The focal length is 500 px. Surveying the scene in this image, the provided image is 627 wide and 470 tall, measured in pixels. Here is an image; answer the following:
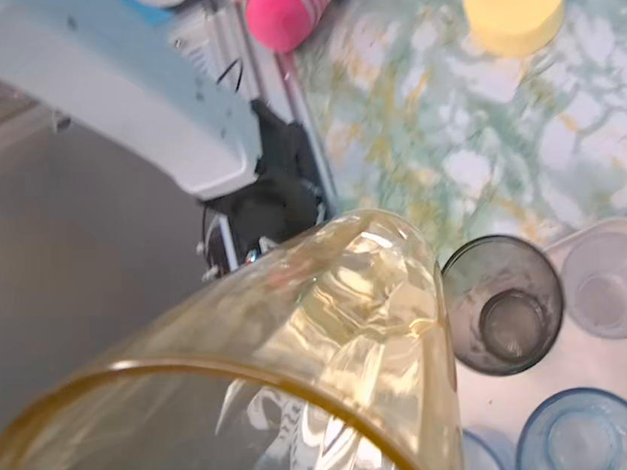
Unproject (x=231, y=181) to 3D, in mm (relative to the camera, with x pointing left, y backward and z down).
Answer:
(56, -407, -38)

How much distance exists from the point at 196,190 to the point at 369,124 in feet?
0.683

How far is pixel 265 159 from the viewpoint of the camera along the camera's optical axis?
41.2 centimetres

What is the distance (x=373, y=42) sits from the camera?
1.846ft

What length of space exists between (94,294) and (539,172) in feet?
1.608

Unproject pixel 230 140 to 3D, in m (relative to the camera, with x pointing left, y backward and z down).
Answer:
(0.053, -0.380, -0.063)

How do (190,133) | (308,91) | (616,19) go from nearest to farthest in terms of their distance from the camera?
(190,133) < (616,19) < (308,91)

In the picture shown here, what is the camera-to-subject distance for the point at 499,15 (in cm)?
46.5

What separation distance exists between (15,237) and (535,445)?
2.102 ft

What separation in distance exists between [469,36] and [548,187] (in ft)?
0.604

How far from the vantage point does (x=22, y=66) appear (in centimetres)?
29.1

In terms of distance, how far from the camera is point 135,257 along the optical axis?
62.0 centimetres

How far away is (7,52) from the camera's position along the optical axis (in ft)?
0.920

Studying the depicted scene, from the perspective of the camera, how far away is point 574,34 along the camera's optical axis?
462 mm

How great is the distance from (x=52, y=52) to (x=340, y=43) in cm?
35.5

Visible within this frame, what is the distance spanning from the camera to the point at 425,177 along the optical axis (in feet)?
1.621

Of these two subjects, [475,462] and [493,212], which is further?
[493,212]

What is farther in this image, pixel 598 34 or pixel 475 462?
pixel 598 34

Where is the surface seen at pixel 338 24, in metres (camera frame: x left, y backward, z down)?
(-0.033, -0.589, -0.228)

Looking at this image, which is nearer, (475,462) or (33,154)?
(475,462)

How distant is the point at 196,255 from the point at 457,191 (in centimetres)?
28.6

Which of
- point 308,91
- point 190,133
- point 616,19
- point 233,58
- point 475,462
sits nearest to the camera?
point 190,133

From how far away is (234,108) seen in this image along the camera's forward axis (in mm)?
393
